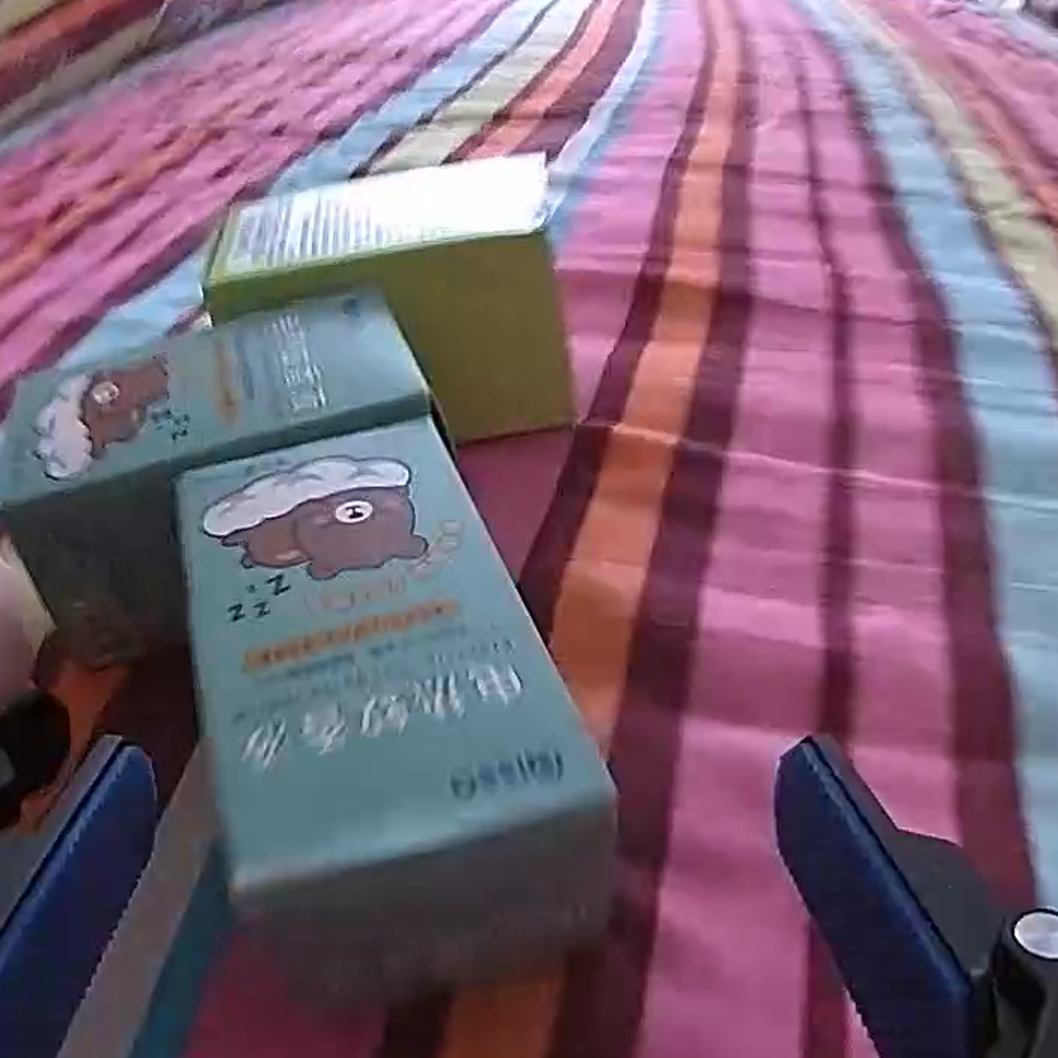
> Determine whether the teal carton at pixel (410,782) is narrower than 10 cm. (yes/no)
yes
> Seen from the camera, which is farther off, the teal carton at pixel (410,782) or the striped duvet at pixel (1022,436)?
striped duvet
> please estimate depth for the green carton at pixel (452,244)
(in centimeters) Digits only.
21.3
